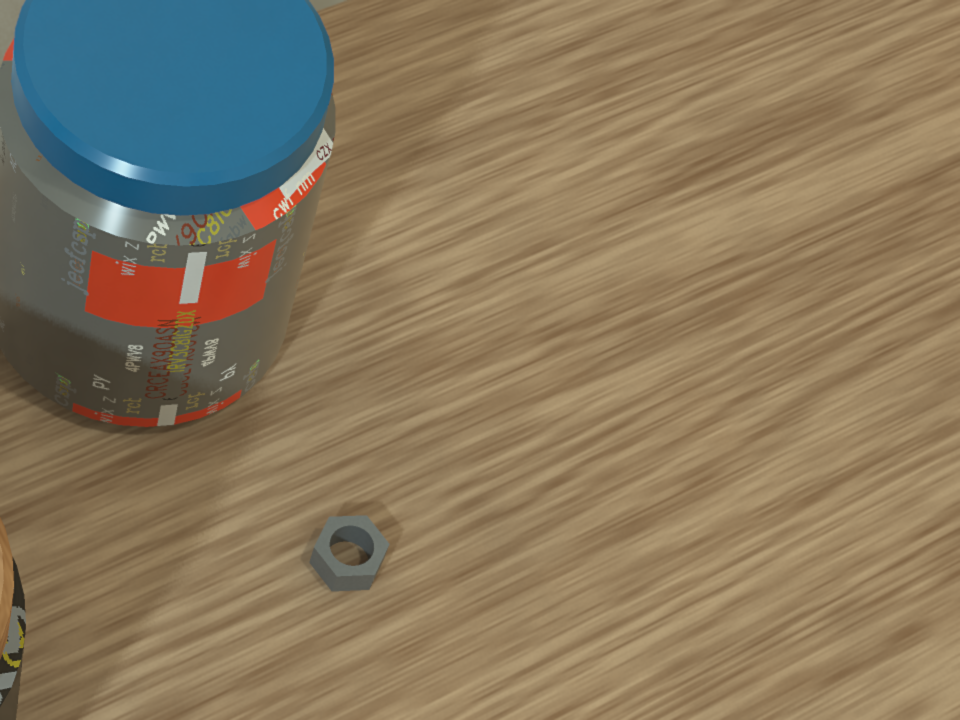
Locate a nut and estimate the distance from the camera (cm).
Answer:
(358, 536), 61.6 cm

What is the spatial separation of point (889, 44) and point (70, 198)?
28.7 cm

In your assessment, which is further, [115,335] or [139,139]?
[115,335]

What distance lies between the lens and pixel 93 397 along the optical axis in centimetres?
60.8

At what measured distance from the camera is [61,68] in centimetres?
54.5

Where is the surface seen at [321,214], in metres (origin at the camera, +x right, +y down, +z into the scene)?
(-0.042, -0.038, 0.668)

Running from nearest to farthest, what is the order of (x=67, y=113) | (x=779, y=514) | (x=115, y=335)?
(x=67, y=113) → (x=115, y=335) → (x=779, y=514)

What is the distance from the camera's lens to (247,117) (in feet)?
1.798

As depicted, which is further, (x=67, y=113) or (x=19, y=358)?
(x=19, y=358)

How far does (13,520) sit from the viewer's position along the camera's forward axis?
0.605m

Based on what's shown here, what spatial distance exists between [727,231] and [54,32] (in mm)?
217

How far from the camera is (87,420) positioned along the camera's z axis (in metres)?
0.623

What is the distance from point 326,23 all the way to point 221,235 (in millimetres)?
163

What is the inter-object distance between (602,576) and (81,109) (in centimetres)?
18.0

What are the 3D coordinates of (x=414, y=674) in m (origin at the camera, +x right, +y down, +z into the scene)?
(-0.016, 0.075, 0.604)

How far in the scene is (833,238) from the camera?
698mm

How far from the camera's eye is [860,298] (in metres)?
0.689

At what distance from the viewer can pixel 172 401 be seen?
24.01 inches
